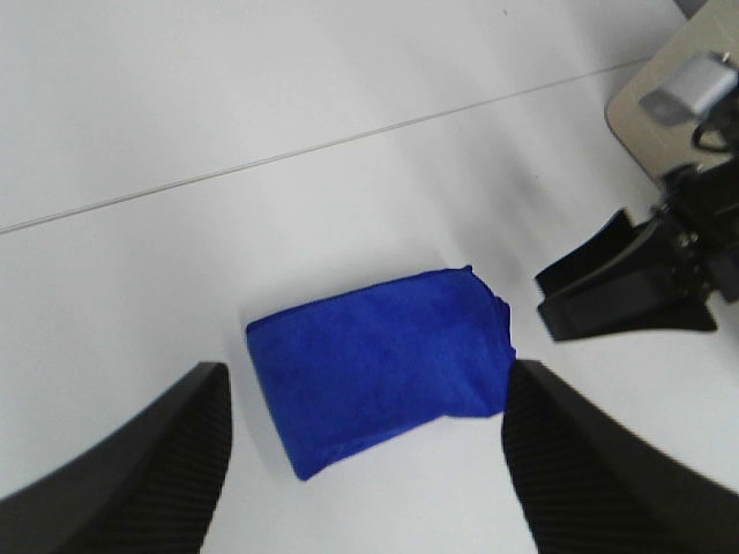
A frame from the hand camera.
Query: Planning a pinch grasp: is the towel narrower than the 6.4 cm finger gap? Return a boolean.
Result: False
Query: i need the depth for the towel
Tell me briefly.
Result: Approximately 37.4 cm.
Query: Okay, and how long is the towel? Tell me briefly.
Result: I make the towel about 18.1 cm.
